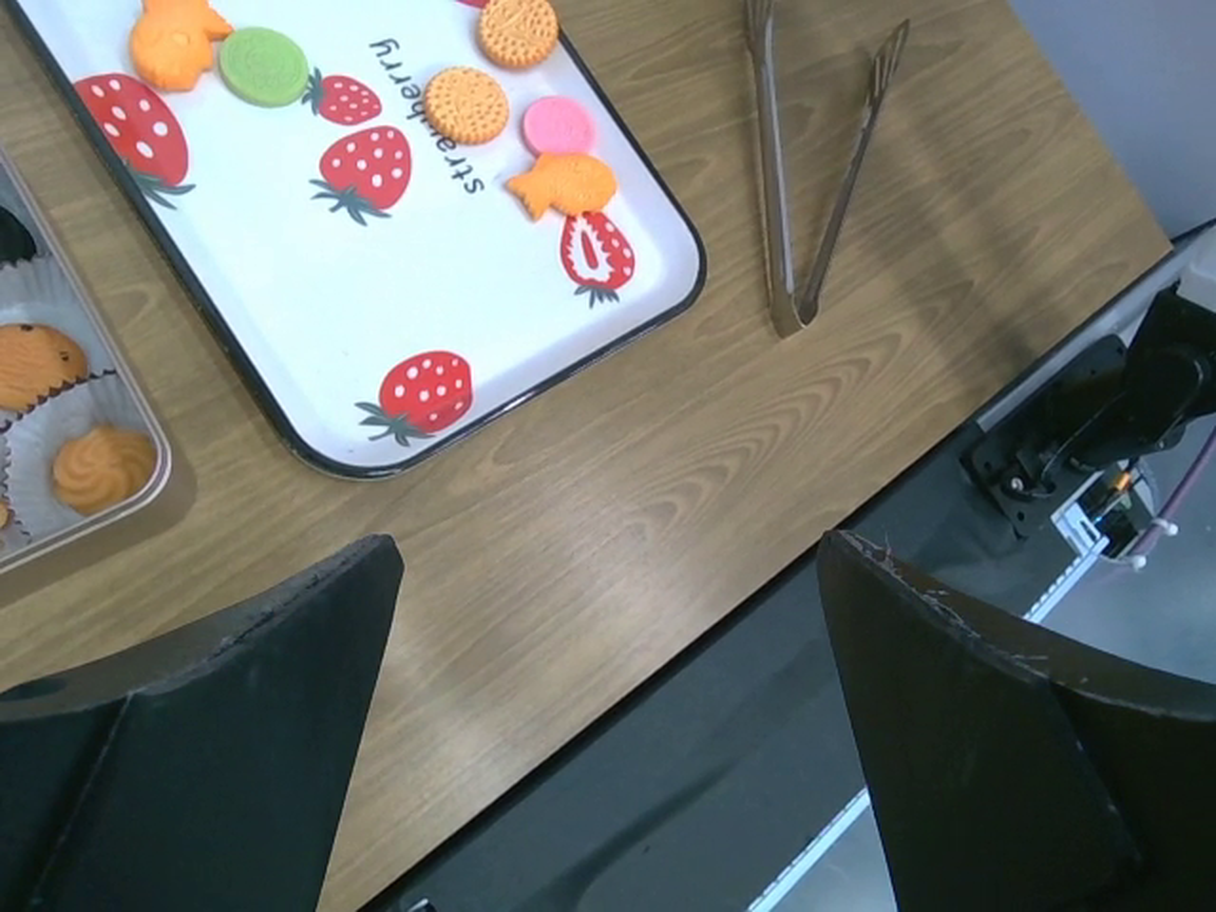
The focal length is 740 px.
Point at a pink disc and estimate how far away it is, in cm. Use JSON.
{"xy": [559, 128], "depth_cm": 44.7}
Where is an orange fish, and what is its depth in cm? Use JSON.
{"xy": [576, 185], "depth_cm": 43.1}
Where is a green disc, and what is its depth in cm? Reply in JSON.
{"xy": [263, 65], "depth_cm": 39.6}
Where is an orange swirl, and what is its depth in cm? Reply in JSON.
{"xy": [103, 466], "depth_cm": 32.1}
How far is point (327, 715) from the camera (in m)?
0.114
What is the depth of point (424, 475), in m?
0.385
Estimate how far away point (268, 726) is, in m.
0.095
